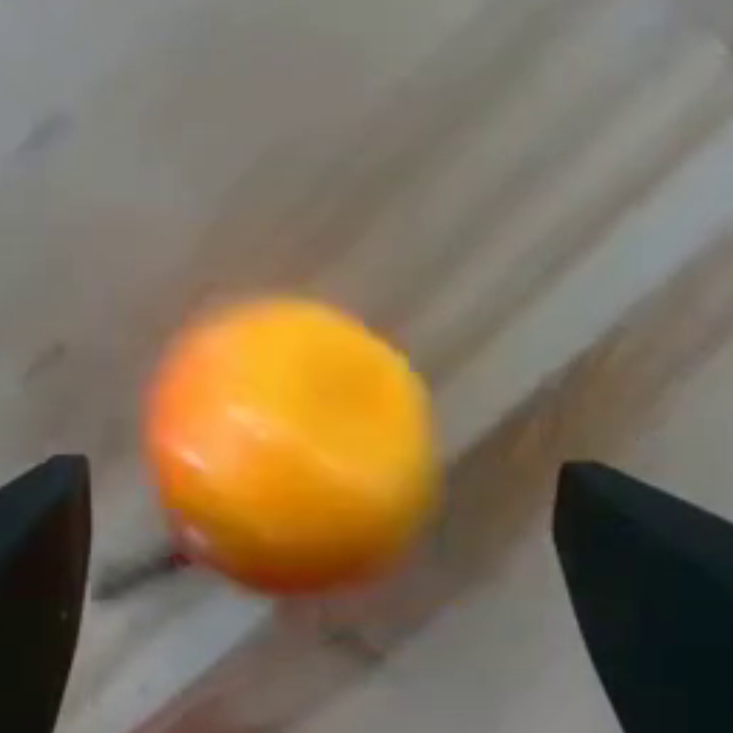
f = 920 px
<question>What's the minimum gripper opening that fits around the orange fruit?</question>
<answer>31 millimetres</answer>
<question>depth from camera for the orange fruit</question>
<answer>93 millimetres</answer>
